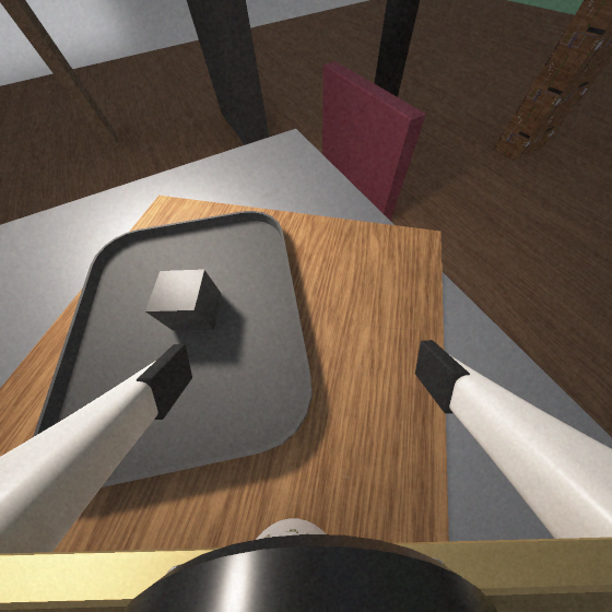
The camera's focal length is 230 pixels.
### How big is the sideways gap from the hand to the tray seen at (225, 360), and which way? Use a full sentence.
Taken left-right from the claw, the tray seen at (225, 360) is located 0.078 m to the left.

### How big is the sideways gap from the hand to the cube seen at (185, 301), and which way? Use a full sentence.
Taken left-right from the claw, the cube seen at (185, 301) is located 0.108 m to the left.

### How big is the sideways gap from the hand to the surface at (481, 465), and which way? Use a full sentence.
Taken left-right from the claw, the surface at (481, 465) is located 0.141 m to the right.

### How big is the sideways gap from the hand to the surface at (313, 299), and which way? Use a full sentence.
Taken left-right from the claw, the surface at (313, 299) is located 0.011 m to the right.

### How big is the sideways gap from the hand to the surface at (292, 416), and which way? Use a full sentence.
Taken left-right from the claw, the surface at (292, 416) is located 0.010 m to the left.

